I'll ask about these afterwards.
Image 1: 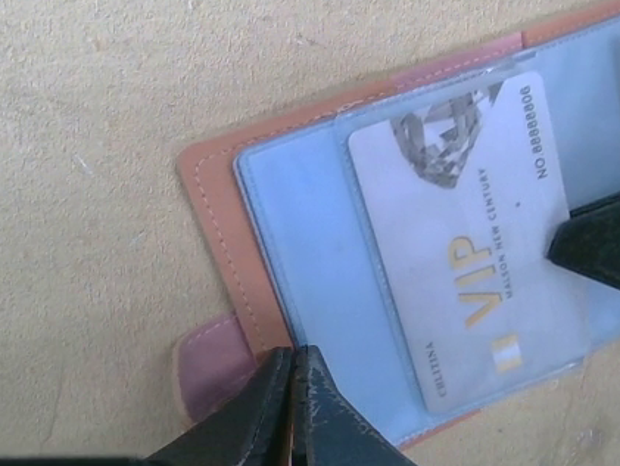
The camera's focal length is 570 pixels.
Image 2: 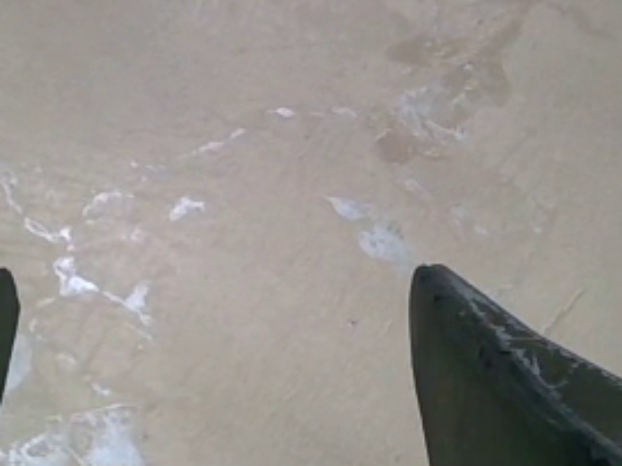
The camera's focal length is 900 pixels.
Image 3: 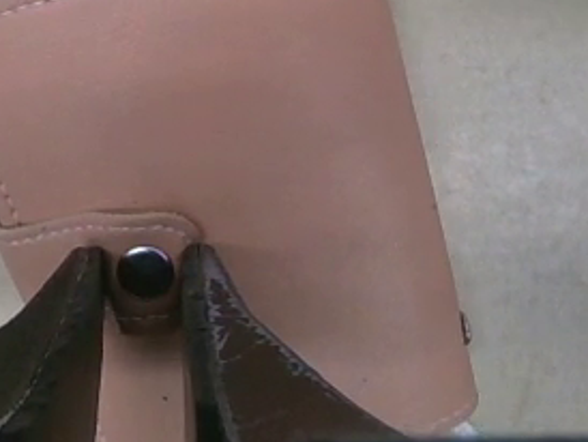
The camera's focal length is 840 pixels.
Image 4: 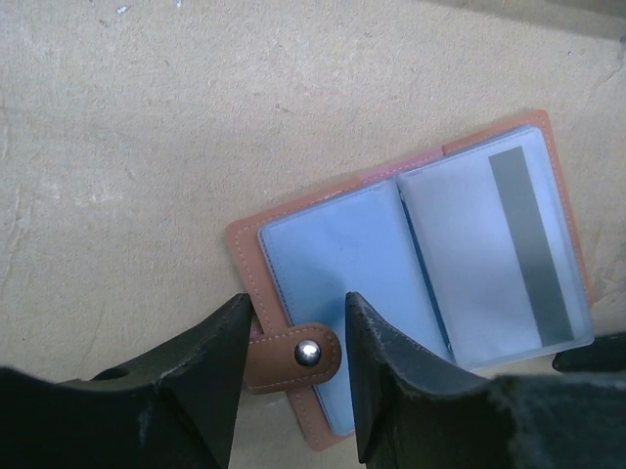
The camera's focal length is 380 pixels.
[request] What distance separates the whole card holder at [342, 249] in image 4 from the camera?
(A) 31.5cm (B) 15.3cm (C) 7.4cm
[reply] (B) 15.3cm
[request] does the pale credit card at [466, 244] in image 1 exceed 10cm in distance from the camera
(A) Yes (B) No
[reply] (A) Yes
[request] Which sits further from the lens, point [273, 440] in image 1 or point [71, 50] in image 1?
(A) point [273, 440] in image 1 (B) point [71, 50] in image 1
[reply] (B) point [71, 50] in image 1
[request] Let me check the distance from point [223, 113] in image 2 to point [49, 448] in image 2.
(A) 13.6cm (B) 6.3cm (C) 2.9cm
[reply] (A) 13.6cm
